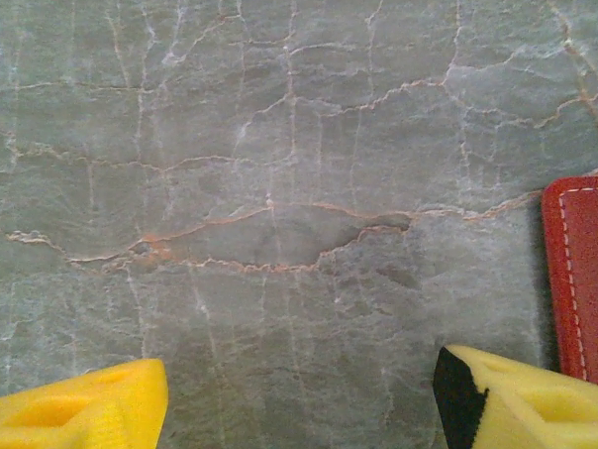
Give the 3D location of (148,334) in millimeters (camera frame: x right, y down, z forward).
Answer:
(-42, 31, 108)

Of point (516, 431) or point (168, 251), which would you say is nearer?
point (516, 431)

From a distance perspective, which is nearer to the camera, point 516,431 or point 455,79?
point 516,431

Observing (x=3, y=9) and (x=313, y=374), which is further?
(x=3, y=9)

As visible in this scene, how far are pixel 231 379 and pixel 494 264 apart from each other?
73mm

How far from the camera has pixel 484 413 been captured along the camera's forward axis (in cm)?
7.0

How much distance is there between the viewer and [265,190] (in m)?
0.107

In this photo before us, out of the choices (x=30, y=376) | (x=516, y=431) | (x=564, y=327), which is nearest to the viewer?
(x=516, y=431)

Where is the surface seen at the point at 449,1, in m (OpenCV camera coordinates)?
(0.041, -0.060, 0.104)

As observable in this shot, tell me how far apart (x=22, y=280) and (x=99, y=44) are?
7.7 cm

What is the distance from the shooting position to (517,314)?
0.093m

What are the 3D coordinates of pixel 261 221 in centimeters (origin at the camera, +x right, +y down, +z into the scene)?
(-1.0, -0.1, 10.6)

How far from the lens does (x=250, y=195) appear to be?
107 mm

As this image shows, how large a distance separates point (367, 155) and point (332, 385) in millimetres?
60

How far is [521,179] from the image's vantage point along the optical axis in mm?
96

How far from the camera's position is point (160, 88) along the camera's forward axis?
0.115 metres

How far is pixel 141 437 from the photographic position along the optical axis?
0.262 ft

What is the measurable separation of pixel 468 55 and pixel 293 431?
0.108m

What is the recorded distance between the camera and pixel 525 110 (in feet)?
0.322

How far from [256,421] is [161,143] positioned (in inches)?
3.20

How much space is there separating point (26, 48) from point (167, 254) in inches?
3.36

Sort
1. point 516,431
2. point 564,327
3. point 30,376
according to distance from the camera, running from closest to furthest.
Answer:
point 516,431, point 564,327, point 30,376

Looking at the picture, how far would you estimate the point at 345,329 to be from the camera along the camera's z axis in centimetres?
9.9
